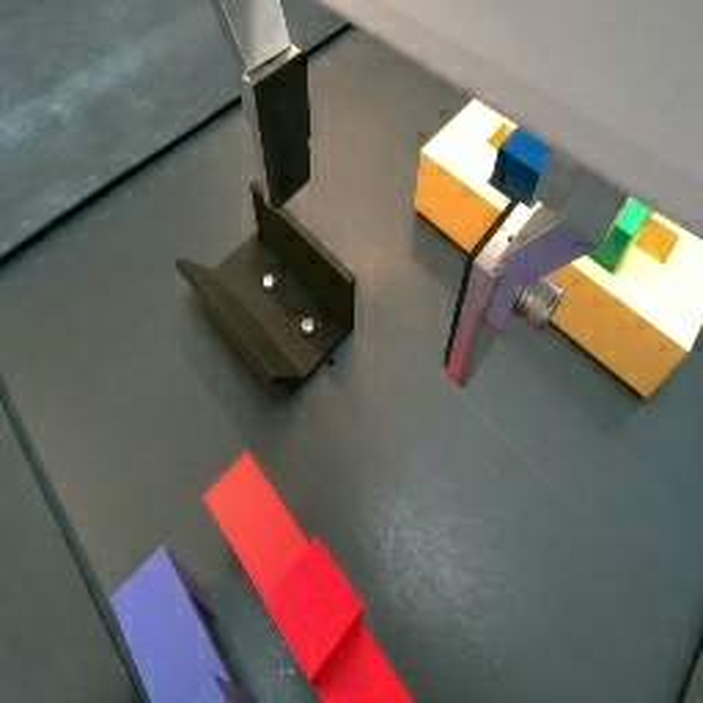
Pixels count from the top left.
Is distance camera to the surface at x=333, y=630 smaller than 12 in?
yes
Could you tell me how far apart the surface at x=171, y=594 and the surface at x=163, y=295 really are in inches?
9.0 in
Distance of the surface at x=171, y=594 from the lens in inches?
8.4 in
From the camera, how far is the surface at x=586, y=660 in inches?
10.2 in
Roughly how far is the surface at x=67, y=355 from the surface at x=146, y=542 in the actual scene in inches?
6.0 in
